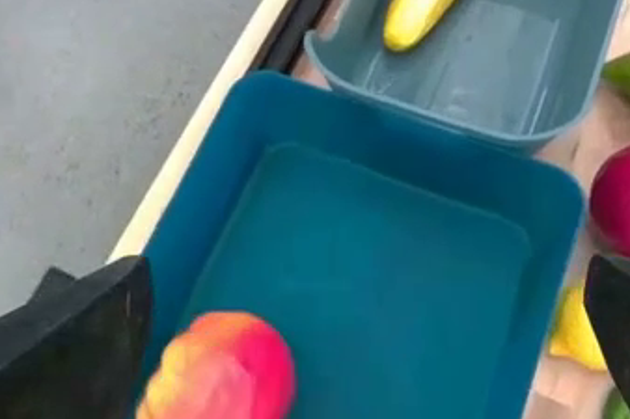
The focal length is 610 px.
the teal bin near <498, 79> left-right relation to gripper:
right
